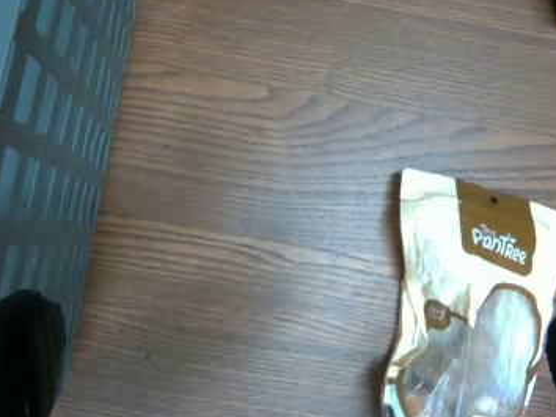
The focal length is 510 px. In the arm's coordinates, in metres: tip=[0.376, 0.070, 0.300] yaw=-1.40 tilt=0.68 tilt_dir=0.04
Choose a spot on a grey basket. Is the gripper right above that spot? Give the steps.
Grey basket: at (3, 54)
Spot straight below the gripper: (258, 270)
Error right in the image ~ -0.086 m
Error up in the image ~ 0.072 m
Image right, in the arm's axes = (cos(yaw), sin(yaw)) = (cos(-1.40), sin(-1.40)) = (0.170, -0.985)
Image up, in the arm's axes = (-sin(yaw), cos(yaw)) = (0.985, 0.170)
Move = error right * image right + error up * image up = -0.086 * (0.170, -0.985) + 0.072 * (0.985, 0.170) = (0.056, 0.097) m
Target = tip + move = (0.376, 0.070) + (0.056, 0.097) = (0.432, 0.167) m
Length of the move = sqrt(0.056**2 + 0.097**2) = 0.112 m
Lined up (within 0.02 m)? 0.112 >= 0.02, so no
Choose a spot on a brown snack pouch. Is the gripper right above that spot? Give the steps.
Brown snack pouch: at (489, 241)
Spot straight below the gripper: (258, 270)
Error right in the image ~ 0.166 m
Error up in the image ~ 0.022 m
Image right, in the arm's axes = (cos(yaw), sin(yaw)) = (cos(-1.40), sin(-1.40)) = (0.170, -0.985)
Image up, in the arm's axes = (-sin(yaw), cos(yaw)) = (0.985, 0.170)
Move = error right * image right + error up * image up = 0.166 * (0.170, -0.985) + 0.022 * (0.985, 0.170) = (0.050, -0.160) m
Target = tip + move = (0.376, 0.070) + (0.050, -0.160) = (0.426, -0.090) m
Length of the move = sqrt(0.050**2 + (-0.160)**2) = 0.168 m
Lined up (within 0.02 m)? 0.168 >= 0.02, so no
